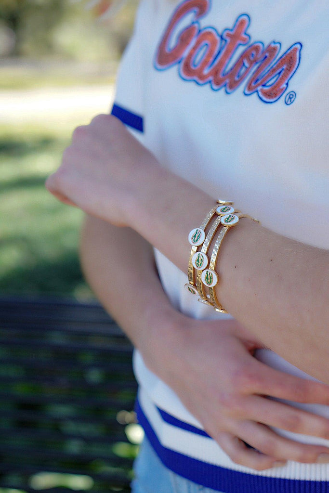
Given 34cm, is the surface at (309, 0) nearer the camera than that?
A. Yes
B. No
B
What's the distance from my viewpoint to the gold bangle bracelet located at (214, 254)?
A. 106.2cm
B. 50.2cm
B
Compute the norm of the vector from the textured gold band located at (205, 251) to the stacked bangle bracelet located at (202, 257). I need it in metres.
0.004m
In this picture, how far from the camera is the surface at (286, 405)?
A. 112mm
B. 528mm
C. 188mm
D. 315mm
B
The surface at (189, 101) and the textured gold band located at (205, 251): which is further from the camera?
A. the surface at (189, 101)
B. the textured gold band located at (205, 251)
A
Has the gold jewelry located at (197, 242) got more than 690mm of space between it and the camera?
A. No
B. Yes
A
